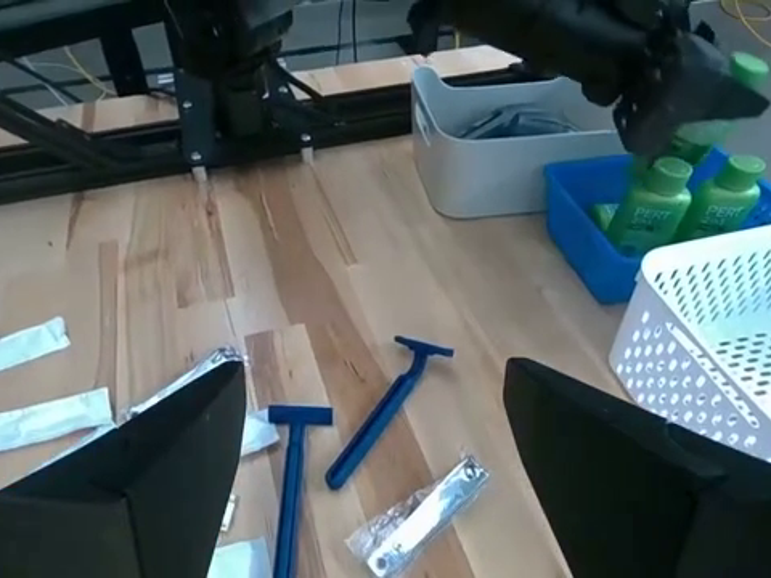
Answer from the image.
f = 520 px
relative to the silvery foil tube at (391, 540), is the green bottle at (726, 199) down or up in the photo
up

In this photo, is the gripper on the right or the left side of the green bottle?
left

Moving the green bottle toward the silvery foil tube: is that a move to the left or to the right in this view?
left

